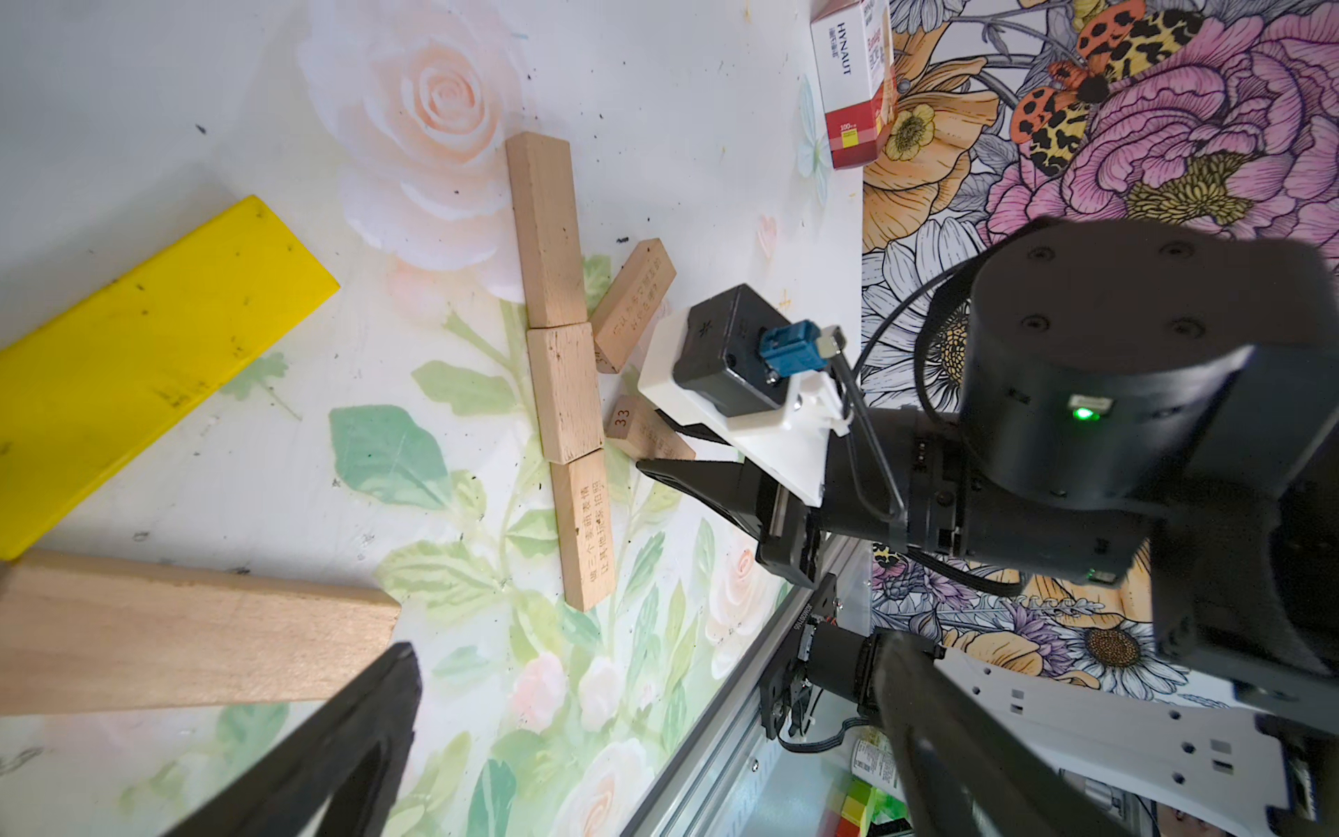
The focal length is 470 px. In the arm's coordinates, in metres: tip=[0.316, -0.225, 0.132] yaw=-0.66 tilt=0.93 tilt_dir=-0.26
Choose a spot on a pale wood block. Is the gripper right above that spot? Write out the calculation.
Pale wood block: pixel (579, 478)
Where the gripper would land: (391, 516)
Error right in the picture ≈ 0.081 m
Error up in the picture ≈ -0.003 m
Picture right, in the arm's axes = (cos(yaw), sin(yaw)) = (cos(-0.66), sin(-0.66)) = (0.790, -0.613)
Picture up, in the arm's axes = (-sin(yaw), cos(yaw)) = (0.613, 0.790)
Move = error right × picture right + error up × picture up = 0.081 × (0.790, -0.613) + (-0.003) × (0.613, 0.790) = (0.062, -0.052) m
Target = tip + move = (0.316, -0.225) + (0.062, -0.052) = (0.378, -0.277) m
Length of the move = √(0.062² + (-0.052)²) = 0.081 m
Lined up (within 0.02 m)? 0.081 ≥ 0.02, so no
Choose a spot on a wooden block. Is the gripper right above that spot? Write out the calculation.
Wooden block: pixel (118, 635)
Where the gripper would land: (391, 516)
Error right in the picture ≈ -0.068 m
Error up in the picture ≈ -0.004 m
Picture right, in the arm's axes = (cos(yaw), sin(yaw)) = (cos(-0.66), sin(-0.66)) = (0.790, -0.613)
Picture up, in the arm's axes = (-sin(yaw), cos(yaw)) = (0.613, 0.790)
Move = error right × picture right + error up × picture up = -0.068 × (0.790, -0.613) + (-0.004) × (0.613, 0.790) = (-0.056, 0.039) m
Target = tip + move = (0.316, -0.225) + (-0.056, 0.039) = (0.260, -0.186) m
Length of the move = √((-0.056)² + 0.039²) = 0.068 m
Lined up (within 0.02 m)? 0.068 ≥ 0.02, so no
